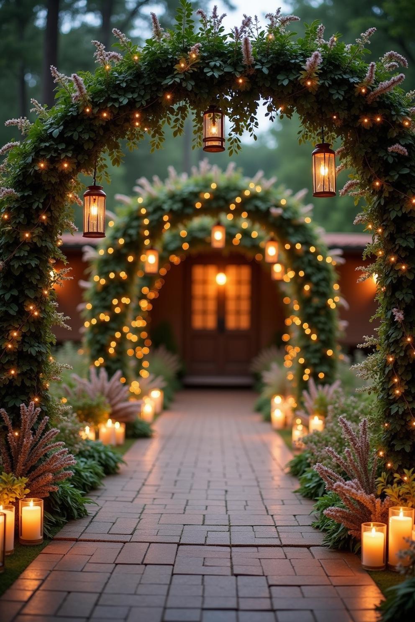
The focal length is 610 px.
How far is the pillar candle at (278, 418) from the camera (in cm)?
977.3
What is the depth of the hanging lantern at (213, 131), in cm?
486.3
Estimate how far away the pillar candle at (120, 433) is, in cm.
814.8
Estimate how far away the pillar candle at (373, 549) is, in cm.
411.3
